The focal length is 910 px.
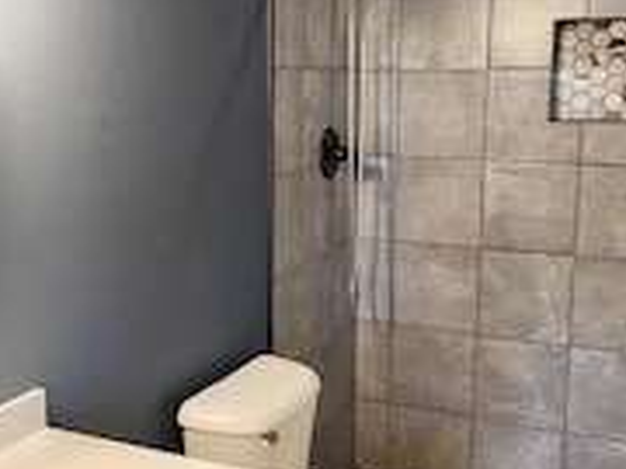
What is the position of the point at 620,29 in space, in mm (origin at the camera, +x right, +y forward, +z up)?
(911, 2878, 622)

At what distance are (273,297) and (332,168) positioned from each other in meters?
0.57

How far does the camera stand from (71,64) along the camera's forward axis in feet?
5.57

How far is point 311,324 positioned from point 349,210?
46 centimetres

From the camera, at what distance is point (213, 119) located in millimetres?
2233

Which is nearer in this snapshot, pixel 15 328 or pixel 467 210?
pixel 15 328

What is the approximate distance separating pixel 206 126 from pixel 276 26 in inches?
18.9

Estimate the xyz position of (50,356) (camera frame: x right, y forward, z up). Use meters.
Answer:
(-0.51, 1.71, -0.23)

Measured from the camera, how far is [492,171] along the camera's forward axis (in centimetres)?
305

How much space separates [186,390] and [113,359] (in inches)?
12.4

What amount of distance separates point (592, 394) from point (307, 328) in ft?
3.15

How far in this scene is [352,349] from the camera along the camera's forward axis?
129 inches

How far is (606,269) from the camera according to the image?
2.99 meters

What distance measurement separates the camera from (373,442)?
10.9 ft

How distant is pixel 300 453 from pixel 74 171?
984mm

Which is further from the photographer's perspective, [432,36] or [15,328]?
[432,36]

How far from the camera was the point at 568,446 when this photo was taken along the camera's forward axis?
3.10 m

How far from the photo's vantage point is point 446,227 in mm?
3129

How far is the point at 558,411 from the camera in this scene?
10.2 ft

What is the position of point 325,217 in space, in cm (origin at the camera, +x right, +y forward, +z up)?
(2, 296, 6)
